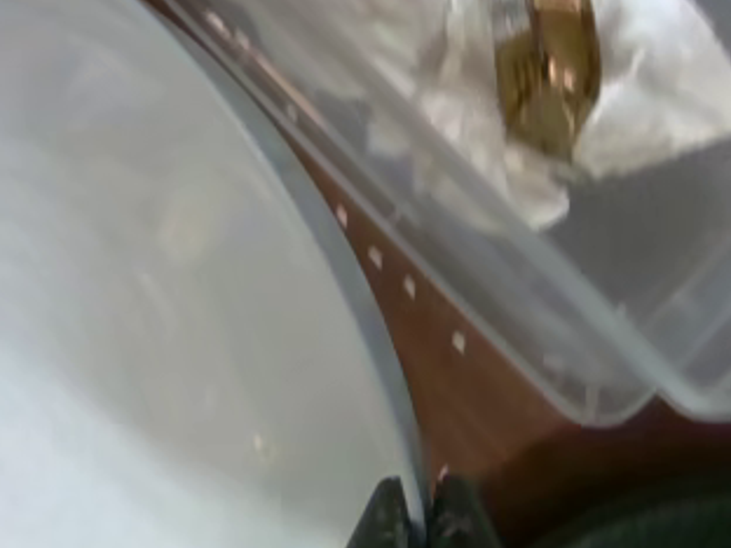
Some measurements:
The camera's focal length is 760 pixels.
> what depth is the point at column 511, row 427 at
29.4 centimeters
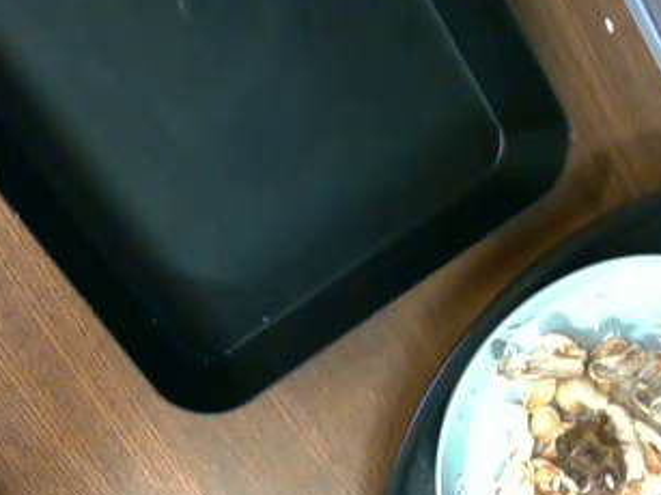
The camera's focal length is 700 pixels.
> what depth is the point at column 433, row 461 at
31.6 centimeters
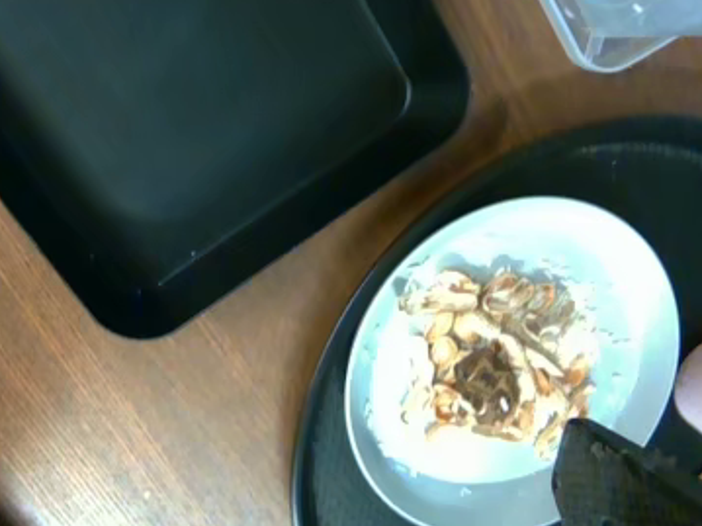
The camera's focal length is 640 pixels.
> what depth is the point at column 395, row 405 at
34.2 centimeters
